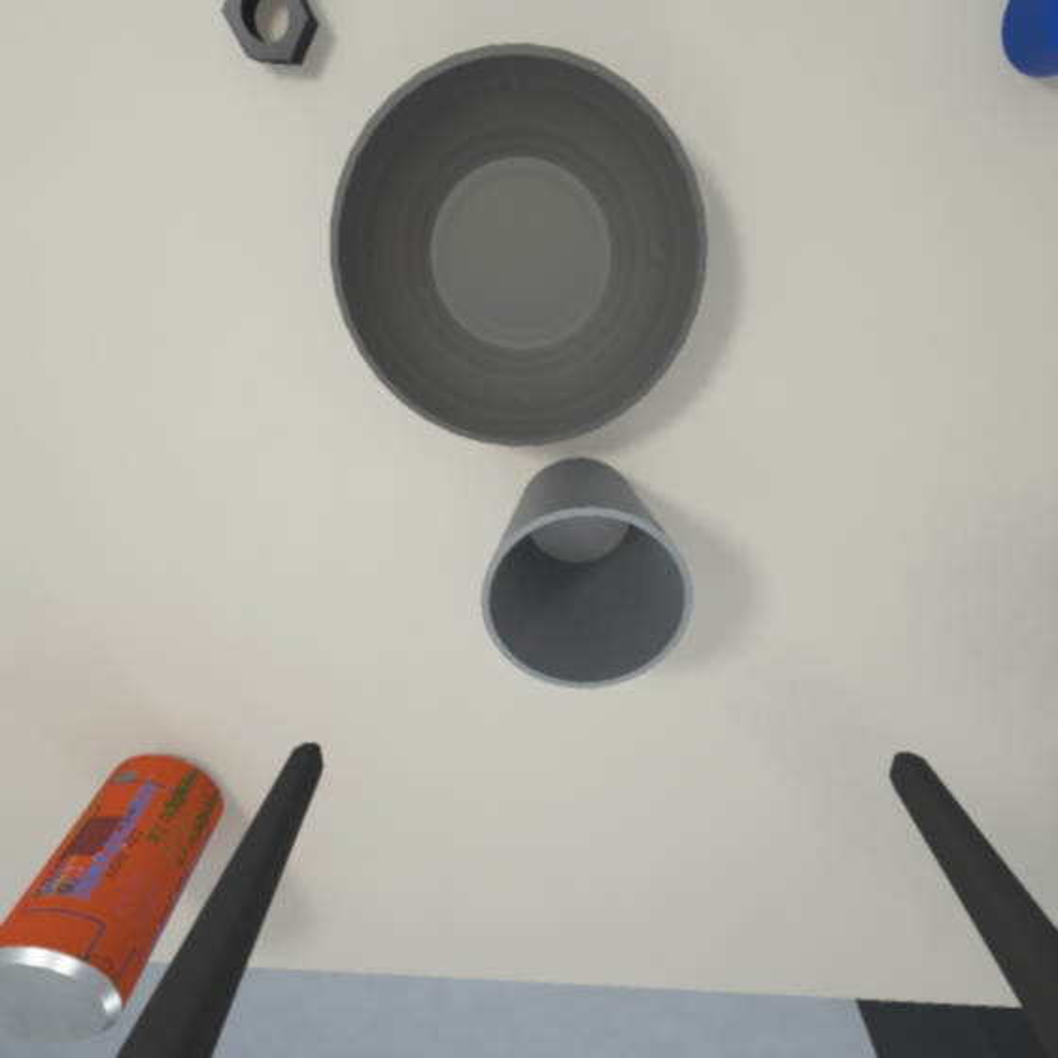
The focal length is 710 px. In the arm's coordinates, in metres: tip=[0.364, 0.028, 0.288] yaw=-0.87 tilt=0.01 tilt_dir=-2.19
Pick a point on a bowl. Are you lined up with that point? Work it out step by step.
Bowl: at (518, 244)
Going straight down, the gripper lands at: (568, 409)
Offset right in the image ≈ -0.020 m
Offset up in the image ≈ 0.060 m
Image right, in the arm's axes = (cos(yaw), sin(yaw)) = (cos(-0.87), sin(-0.87)) = (0.645, -0.764)
Image up, in the arm's axes = (-sin(yaw), cos(yaw)) = (0.764, 0.645)
Move = offset right · image right + offset up · image up = -0.020 · (0.645, -0.764) + 0.060 · (0.764, 0.645) = (0.033, 0.054) m
Goal = tip + move = (0.364, 0.028) + (0.033, 0.054) = (0.397, 0.082) m
Distance to move = √(0.033² + 0.054²) = 0.063 m
Lined up (within 0.02 m)? 0.063 ≥ 0.02, so no
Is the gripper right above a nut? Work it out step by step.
Nut: at (280, 48)
Going straight down, the gripper lands at: (568, 409)
Offset right in the image ≈ -0.101 m
Offset up in the image ≈ 0.124 m
Image right, in the arm's axes = (cos(yaw), sin(yaw)) = (cos(-0.87), sin(-0.87)) = (0.645, -0.764)
Image up, in the arm's axes = (-sin(yaw), cos(yaw)) = (0.764, 0.645)
Move = offset right · image right + offset up · image up = -0.101 · (0.645, -0.764) + 0.124 · (0.764, 0.645) = (0.030, 0.157) m
Goal = tip + move = (0.364, 0.028) + (0.030, 0.157) = (0.394, 0.185) m
Distance to move = √(0.030² + 0.157²) = 0.160 m
Lined up (within 0.02 m)? 0.160 ≥ 0.02, so no
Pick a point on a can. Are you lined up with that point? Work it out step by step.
Can: at (104, 900)
Going straight down, the gripper lands at: (568, 409)
Offset right in the image ≈ -0.210 m
Offset up in the image ≈ -0.214 m
Image right, in the arm's axes = (cos(yaw), sin(yaw)) = (cos(-0.87), sin(-0.87)) = (0.645, -0.764)
Image up, in the arm's axes = (-sin(yaw), cos(yaw)) = (0.764, 0.645)
Move = offset right · image right + offset up · image up = -0.210 · (0.645, -0.764) + (-0.214) · (0.764, 0.645) = (-0.299, 0.022) m
Goal = tip + move = (0.364, 0.028) + (-0.299, 0.022) = (0.065, 0.050) m
Distance to move = √((-0.299)² + 0.022²) = 0.300 m
Lined up (within 0.02 m)? 0.300 ≥ 0.02, so no
